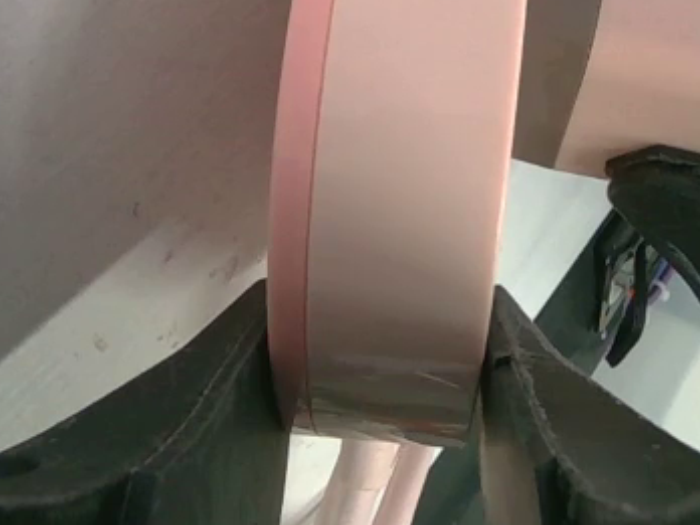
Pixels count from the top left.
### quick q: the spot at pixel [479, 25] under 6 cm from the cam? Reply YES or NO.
NO

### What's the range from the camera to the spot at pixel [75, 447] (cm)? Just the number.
8.2

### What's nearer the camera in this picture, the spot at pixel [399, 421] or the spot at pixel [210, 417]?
spot at pixel [210, 417]

